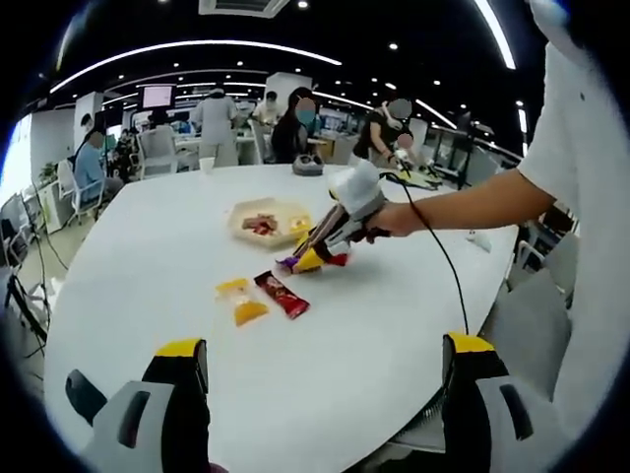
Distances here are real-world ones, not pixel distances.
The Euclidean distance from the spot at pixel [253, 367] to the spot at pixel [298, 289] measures 154 mm.
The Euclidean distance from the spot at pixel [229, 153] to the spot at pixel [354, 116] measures 4178 mm.
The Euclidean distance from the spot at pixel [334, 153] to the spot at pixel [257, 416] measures 4970 mm.
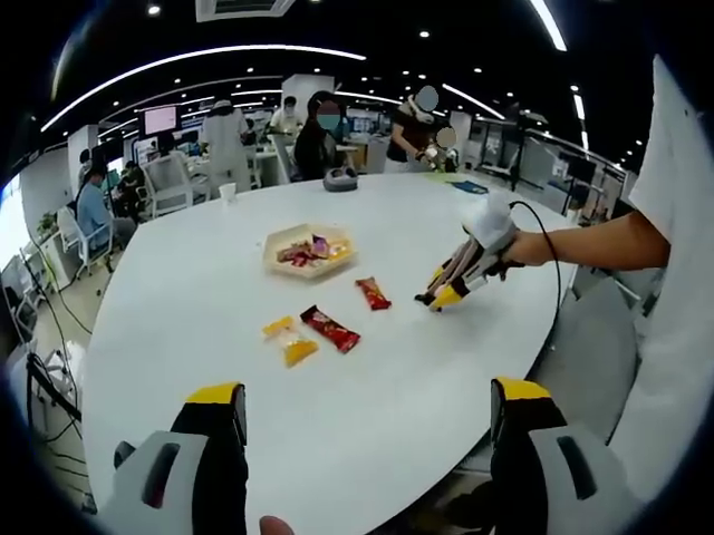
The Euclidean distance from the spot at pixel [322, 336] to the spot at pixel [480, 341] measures 252 mm.
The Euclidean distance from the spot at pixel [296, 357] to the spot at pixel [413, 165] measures 1619 mm.
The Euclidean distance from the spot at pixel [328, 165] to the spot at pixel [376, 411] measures 1417 mm.
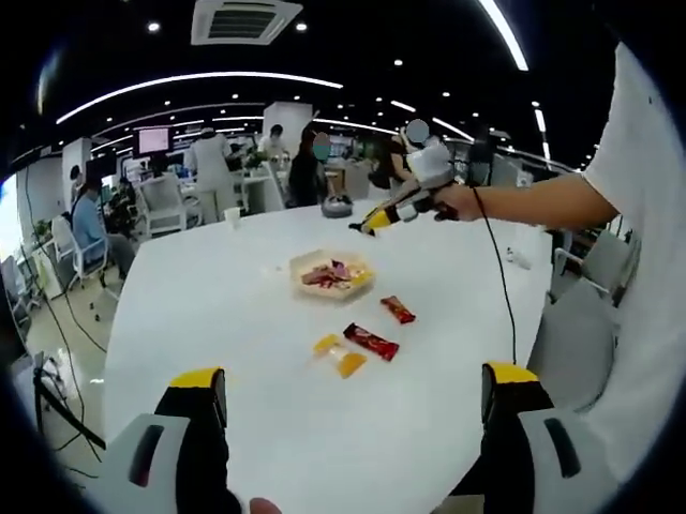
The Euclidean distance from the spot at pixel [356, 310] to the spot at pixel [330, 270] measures 105 mm.
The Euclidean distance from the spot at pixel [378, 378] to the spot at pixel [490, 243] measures 601 mm.
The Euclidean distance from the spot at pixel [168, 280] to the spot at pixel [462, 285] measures 655 mm.
